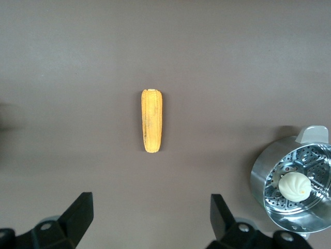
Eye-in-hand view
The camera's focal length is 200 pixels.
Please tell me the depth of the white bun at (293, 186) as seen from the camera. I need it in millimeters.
Estimated at 518 millimeters.
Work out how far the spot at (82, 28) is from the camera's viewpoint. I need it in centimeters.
Depth: 46.9 centimeters.
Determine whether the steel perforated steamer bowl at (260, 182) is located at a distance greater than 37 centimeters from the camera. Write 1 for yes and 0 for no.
1
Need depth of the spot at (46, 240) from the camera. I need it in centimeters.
Estimated at 9.5 centimeters.
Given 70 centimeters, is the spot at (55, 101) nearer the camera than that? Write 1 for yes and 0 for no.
1
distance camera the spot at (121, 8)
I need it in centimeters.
46.3 centimeters.
